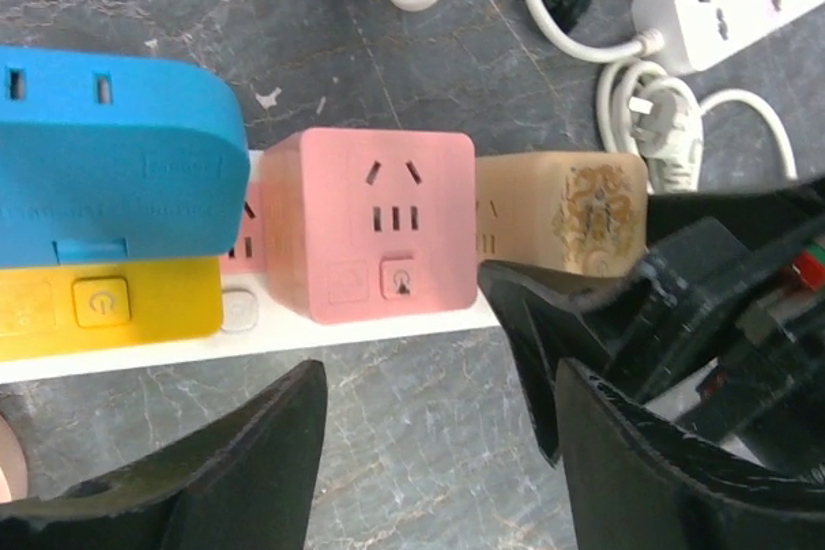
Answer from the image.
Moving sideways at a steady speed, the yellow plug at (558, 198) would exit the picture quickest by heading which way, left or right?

Right.

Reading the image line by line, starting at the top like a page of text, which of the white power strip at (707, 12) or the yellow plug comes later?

The yellow plug.

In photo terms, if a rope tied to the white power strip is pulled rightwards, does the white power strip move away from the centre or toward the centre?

Away from the centre.

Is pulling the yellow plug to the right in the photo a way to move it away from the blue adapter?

Yes.

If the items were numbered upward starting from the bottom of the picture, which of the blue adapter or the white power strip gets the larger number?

The white power strip.

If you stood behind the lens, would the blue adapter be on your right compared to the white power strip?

No.

